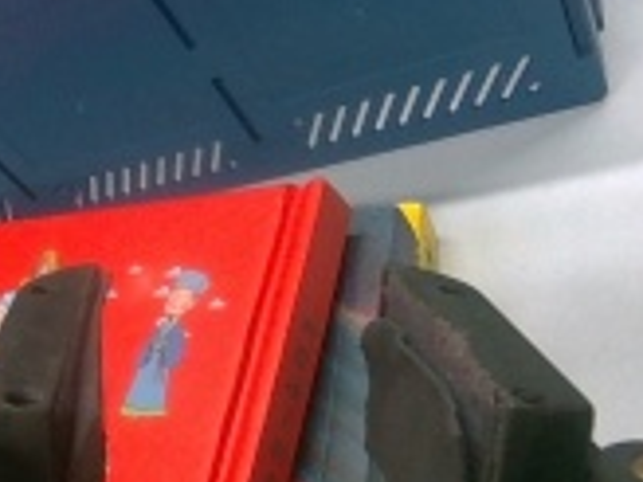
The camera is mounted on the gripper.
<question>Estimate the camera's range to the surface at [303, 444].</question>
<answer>I'd say 15.4 centimetres.</answer>
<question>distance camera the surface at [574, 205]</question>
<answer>Somewhere near 20.2 centimetres.</answer>
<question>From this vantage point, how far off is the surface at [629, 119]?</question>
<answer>About 21.0 centimetres.</answer>
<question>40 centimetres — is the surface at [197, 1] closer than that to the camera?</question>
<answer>yes</answer>
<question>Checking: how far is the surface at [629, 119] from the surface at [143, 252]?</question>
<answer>approx 11.5 centimetres</answer>
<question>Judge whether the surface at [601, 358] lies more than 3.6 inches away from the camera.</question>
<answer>yes</answer>
